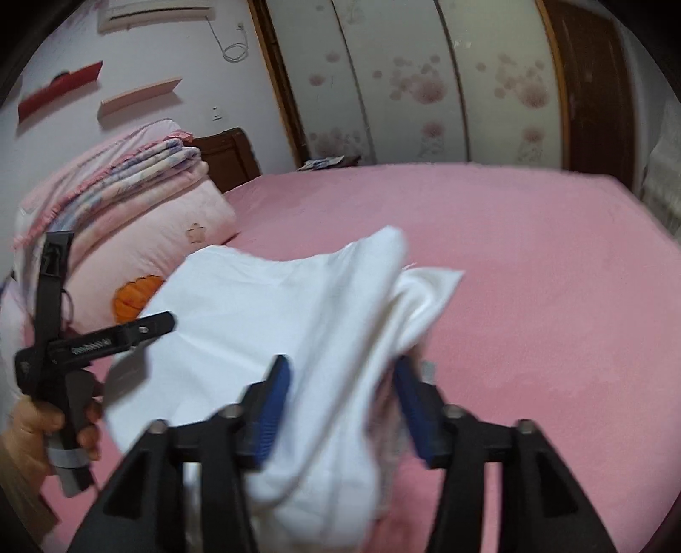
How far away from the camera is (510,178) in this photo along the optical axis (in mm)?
753

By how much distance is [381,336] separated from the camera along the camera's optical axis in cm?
11.8

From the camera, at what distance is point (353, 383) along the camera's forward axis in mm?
105

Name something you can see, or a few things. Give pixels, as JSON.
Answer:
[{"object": "pinkish folded cloth", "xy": [390, 430]}]

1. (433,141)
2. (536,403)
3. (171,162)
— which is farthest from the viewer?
(433,141)

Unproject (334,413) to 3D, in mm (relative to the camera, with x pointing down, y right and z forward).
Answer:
(47, -3, 95)

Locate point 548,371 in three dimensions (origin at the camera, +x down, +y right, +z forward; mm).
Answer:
(95, 252, 232)

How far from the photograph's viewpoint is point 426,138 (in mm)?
1496

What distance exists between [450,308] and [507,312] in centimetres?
9.0

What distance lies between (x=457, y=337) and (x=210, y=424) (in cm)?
32.0

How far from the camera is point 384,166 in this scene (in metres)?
1.135

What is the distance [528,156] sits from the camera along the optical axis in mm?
1208

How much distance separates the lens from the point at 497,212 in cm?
56.5

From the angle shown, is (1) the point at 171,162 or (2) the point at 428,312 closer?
(2) the point at 428,312

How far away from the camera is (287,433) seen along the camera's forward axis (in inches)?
3.52

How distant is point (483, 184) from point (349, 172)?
0.654 m

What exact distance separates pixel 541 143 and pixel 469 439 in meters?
1.925

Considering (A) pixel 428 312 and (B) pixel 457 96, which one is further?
(B) pixel 457 96
